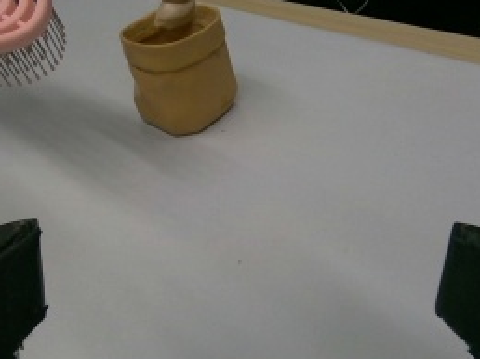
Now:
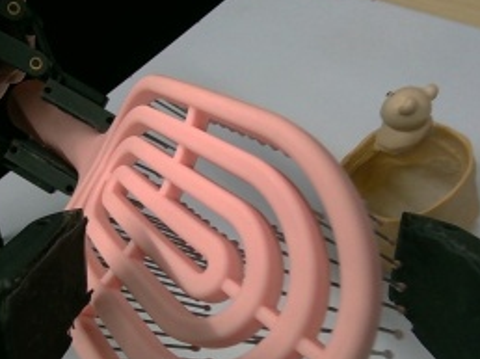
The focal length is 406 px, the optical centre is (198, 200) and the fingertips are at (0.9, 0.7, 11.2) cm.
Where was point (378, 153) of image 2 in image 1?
[159, 30]
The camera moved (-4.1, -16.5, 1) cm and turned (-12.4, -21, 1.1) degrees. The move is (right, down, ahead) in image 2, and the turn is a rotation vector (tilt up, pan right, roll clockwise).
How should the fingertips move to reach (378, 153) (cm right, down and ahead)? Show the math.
In image 1: (159, 30)
Lens distortion: small
With the camera's turn undone = (159, 30) rotated by (12.4, 21, -1.1) degrees = (311, -95)
Shift in y = -95 - 153 = -248 px
Pixels from centre = -95 - 200 = -295 px
Depth = (focal length × move down - pixels from centre × move ahead) / shift = (406 × (-16.5) - (-295) × 1) / (-248) = (-6699 - (-295)) / (-248) = -6404 / (-248) = 25.8 cm
Right of the camera = (x - centre x) × depth / focal length = (378 - 198) × 25.8 / 406 = 11.4 cm
Down from the camera = (y - centre y) × depth / focal length = (153 - 200) × 25.8 / 406 = -3.0 cm
From the fingertips = (right, down, depth) - fingertips = (11.4, -3.0, 25.8) - (0.9, 0.7, 11.2) = (10.5, -3.7, 14.6) cm
Between the fingers? no
